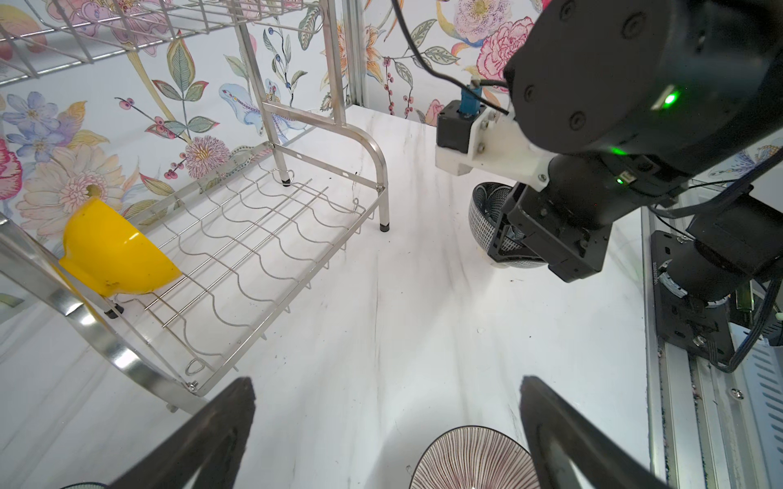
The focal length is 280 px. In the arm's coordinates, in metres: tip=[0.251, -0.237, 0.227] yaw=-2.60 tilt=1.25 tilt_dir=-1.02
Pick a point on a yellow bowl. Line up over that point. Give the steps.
Yellow bowl: at (112, 258)
Going straight down, the gripper lands at: (391, 481)
Gap right in the image: about -0.261 m
Gap up in the image: about 0.144 m
Image right, in the arm's axes = (cos(yaw), sin(yaw)) = (cos(-2.60), sin(-2.60)) = (-0.857, -0.516)
Image up, in the arm's axes = (-sin(yaw), cos(yaw)) = (0.516, -0.857)
Move = gap right * image right + gap up * image up = -0.261 * (-0.857, -0.516) + 0.144 * (0.516, -0.857) = (0.298, 0.011) m
Target = tip + move = (0.251, -0.237) + (0.298, 0.011) = (0.549, -0.226) m
Distance to move = sqrt(0.298^2 + 0.011^2) = 0.298 m
Lined up before the move (within 0.02 m)? 0.298 >= 0.02, so no
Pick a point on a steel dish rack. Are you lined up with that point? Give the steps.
Steel dish rack: at (284, 231)
Going straight down, the gripper lands at: (391, 481)
Gap right in the image: about -0.173 m
Gap up in the image: about 0.305 m
Image right, in the arm's axes = (cos(yaw), sin(yaw)) = (cos(-2.60), sin(-2.60)) = (-0.857, -0.516)
Image up, in the arm's axes = (-sin(yaw), cos(yaw)) = (0.516, -0.857)
Move = gap right * image right + gap up * image up = -0.173 * (-0.857, -0.516) + 0.305 * (0.516, -0.857) = (0.306, -0.172) m
Target = tip + move = (0.251, -0.237) + (0.306, -0.172) = (0.557, -0.409) m
Distance to move = sqrt(0.306^2 + (-0.172)^2) = 0.351 m
Lined up (within 0.02 m)? 0.351 >= 0.02, so no
